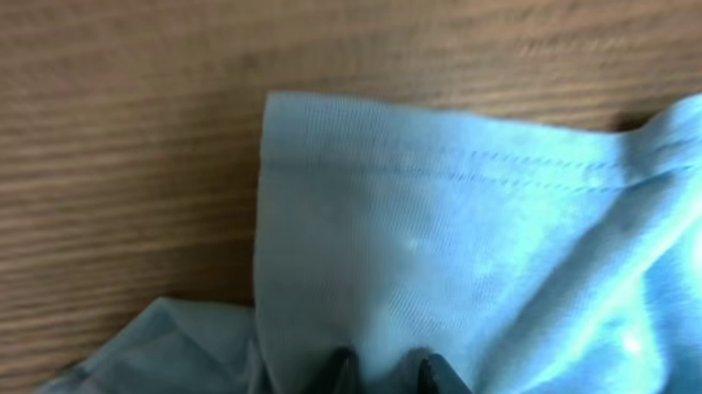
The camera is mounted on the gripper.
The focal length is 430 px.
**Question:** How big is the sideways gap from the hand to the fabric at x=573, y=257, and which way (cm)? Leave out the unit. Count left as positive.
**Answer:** -4.4

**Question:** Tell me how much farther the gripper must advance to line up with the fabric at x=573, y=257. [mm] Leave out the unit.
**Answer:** 16

